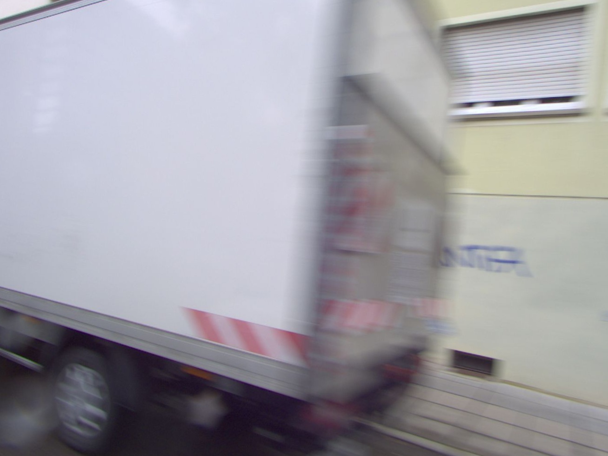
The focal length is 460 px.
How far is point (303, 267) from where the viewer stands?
2.22m

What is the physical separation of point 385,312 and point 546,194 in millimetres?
4855

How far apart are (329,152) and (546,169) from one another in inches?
211

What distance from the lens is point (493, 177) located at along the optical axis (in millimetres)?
6773

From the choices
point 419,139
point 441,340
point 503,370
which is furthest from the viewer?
point 503,370

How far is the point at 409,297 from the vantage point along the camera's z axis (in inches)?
115

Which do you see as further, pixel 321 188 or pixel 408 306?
pixel 408 306

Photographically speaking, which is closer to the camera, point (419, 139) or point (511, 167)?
point (419, 139)

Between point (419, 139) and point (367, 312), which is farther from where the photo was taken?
point (419, 139)

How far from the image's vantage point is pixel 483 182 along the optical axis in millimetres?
6857

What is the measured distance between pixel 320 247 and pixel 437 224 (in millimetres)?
1450

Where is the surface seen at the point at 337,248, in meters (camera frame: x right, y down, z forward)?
(0.15, 0.09, 2.11)

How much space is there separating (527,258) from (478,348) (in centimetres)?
140

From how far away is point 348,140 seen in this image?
7.30 feet

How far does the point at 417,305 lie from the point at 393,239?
0.98 meters

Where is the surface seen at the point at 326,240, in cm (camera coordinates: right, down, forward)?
(11, 6, 216)

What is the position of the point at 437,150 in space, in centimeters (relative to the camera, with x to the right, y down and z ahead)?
(101, -56, 349)

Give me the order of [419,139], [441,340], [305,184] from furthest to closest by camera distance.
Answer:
[441,340] > [419,139] > [305,184]

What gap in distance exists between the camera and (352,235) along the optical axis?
2133 millimetres

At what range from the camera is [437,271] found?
3.53m

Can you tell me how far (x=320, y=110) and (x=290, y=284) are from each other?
0.83 metres

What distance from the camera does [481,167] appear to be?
6.91 metres

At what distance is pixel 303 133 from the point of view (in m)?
2.32
